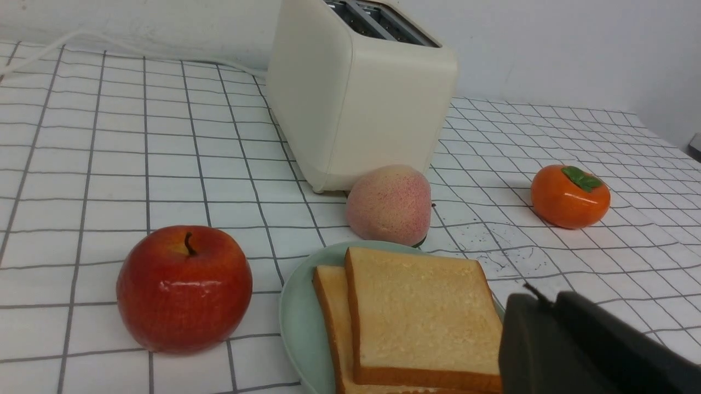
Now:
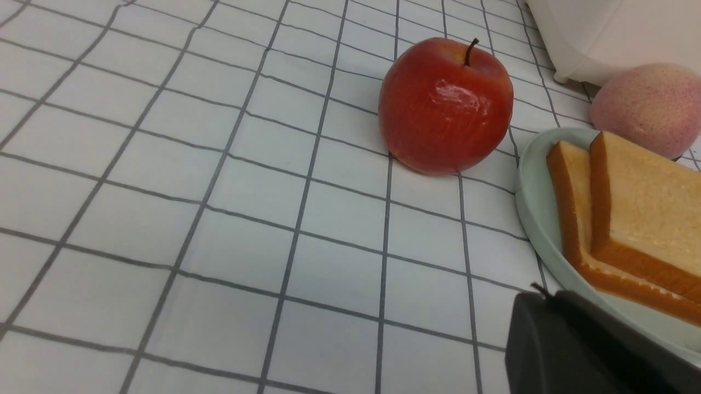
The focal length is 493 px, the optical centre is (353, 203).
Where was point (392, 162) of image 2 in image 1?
[152, 355]
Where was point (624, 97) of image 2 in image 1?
[364, 205]
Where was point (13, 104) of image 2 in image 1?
out of view
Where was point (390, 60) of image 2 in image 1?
[142, 230]
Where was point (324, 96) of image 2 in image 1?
[68, 305]
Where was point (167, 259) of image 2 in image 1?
out of view
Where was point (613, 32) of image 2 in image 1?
[340, 151]
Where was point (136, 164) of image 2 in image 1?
out of view
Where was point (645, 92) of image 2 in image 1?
[377, 197]
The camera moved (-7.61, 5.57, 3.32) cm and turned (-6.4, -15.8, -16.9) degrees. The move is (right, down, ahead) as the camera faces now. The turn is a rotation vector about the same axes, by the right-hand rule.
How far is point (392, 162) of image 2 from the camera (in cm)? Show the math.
Match in image 1: (152, 355)
Lens distortion: small
Corrected for the turn = (152, 355) rotated by (6.4, 15.8, 16.9) degrees = (275, 248)
Parallax in x = 275 − 392 = -117 px
Pixels from centre = 275 − 353 = -78 px
Depth = (focal length × move right − pixels from centre × move ahead) ÷ parallax = (493 × (-7.61) − (-78) × 3.32) ÷ (-117) = (-3751.73 − (-258.96)) ÷ (-117) = -3492.77 ÷ (-117) = 29.9 cm
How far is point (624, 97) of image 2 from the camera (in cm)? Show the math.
Match in image 1: (364, 205)
Lens distortion: small
Corrected for the turn = (364, 205) rotated by (6.4, 15.8, 16.9) degrees = (510, 173)
Parallax in x = 510 − 624 = -114 px
Pixels from centre = 510 − 353 = 157 px
Depth = (focal length × move right − pixels from centre × move ahead) ÷ parallax = (493 × (-7.61) − 157 × 3.32) ÷ (-114) = (-3751.73 − 521.24) ÷ (-114) = -4272.97 ÷ (-114) = 37.5 cm
